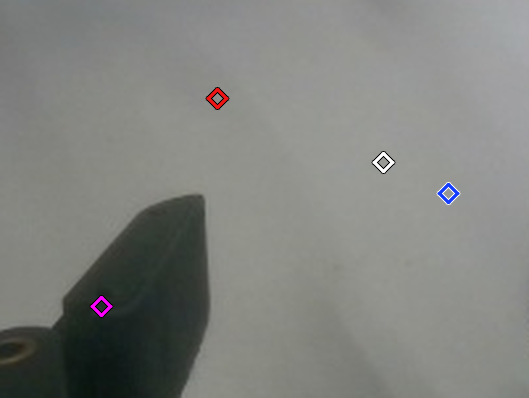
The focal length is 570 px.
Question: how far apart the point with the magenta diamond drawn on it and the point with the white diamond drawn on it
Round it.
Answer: 6 inches

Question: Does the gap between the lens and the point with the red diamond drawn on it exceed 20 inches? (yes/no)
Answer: no

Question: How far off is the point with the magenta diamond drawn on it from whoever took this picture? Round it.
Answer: 3 inches

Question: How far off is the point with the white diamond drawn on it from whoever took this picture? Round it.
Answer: 8 inches

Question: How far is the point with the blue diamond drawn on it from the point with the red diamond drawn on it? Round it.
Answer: 4 inches

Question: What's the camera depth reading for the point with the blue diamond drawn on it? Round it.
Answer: 7 inches

